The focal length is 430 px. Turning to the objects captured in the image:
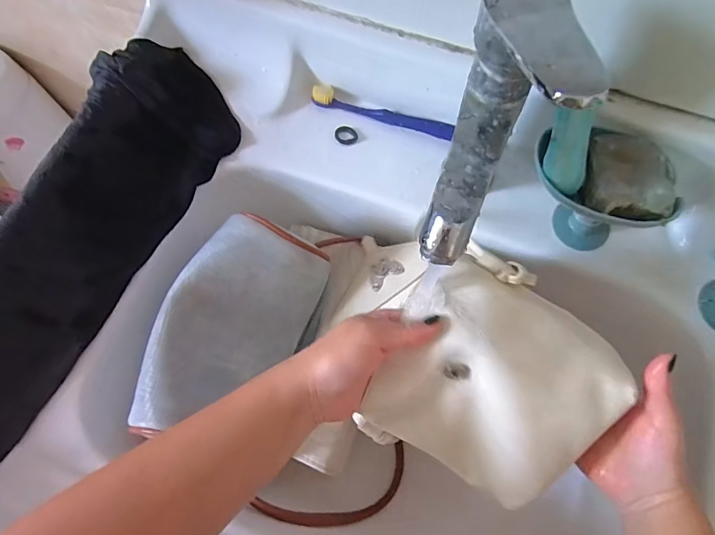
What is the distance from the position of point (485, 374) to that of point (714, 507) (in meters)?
0.21

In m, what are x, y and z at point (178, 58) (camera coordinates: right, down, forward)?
(-0.169, -0.198, 0.413)

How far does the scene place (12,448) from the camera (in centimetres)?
33.0

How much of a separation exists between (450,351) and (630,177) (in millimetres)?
180

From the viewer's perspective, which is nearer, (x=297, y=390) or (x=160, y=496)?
(x=160, y=496)

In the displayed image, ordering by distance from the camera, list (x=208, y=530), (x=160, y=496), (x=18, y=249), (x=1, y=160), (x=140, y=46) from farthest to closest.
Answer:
1. (x=1, y=160)
2. (x=140, y=46)
3. (x=18, y=249)
4. (x=208, y=530)
5. (x=160, y=496)

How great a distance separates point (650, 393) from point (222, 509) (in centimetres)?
28.1

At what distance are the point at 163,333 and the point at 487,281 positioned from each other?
0.842 feet

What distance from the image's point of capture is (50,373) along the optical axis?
349 mm

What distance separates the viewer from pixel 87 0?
488mm

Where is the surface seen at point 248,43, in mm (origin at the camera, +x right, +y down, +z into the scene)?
(-100, -206, 401)

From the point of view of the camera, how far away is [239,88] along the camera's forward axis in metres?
0.42

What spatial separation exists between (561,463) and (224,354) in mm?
266

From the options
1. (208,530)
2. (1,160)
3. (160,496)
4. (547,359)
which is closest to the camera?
(160,496)

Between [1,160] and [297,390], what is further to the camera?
[1,160]

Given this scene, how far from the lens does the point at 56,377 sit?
13.80 inches

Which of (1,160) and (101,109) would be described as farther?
(1,160)

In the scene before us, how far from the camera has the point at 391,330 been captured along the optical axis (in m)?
0.28

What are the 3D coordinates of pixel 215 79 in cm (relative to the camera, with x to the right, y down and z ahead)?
(-13.7, -18.0, 42.0)

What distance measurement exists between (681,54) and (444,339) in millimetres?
244

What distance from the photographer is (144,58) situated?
1.313ft

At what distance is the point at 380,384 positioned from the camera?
298 millimetres

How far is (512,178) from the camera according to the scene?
40.3cm
